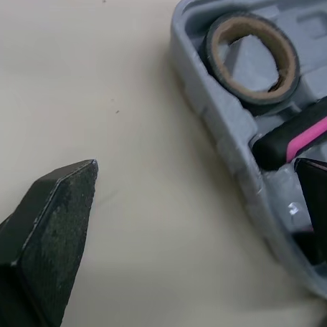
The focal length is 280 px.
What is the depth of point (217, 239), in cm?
9.9
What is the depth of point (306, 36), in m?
0.128
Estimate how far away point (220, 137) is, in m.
0.102
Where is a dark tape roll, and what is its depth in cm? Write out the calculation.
Pixel: (252, 57)
Opposite edges: (215, 21), (290, 96)
Apparent size = sqrt((290 - 215)**2 + (96 - 21)**2) = 106 px
Real size ~ 4.1 cm
Distance from the camera = focal length * real size / apparent size = 280 * 4.1 / 106 = 10.8 cm
